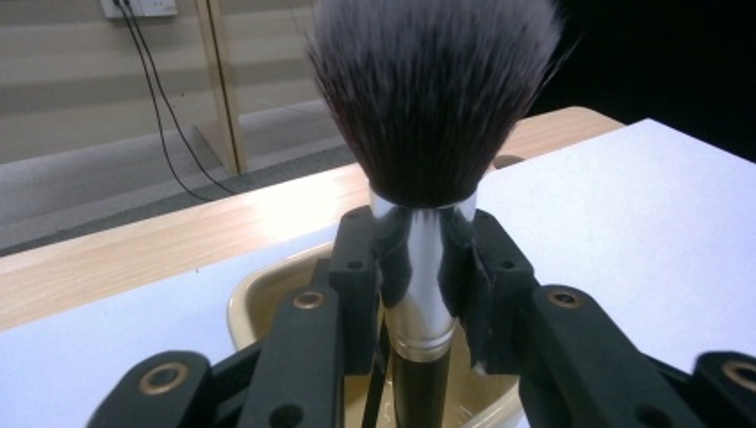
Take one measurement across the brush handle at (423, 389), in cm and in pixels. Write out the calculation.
Physical size ≈ 1.5 cm
Edge pixels: (394, 389), (444, 389)
Size in pixels = 444 − 394 = 50 px
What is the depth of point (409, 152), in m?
0.070
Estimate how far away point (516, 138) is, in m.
0.502
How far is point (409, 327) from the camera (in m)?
0.092
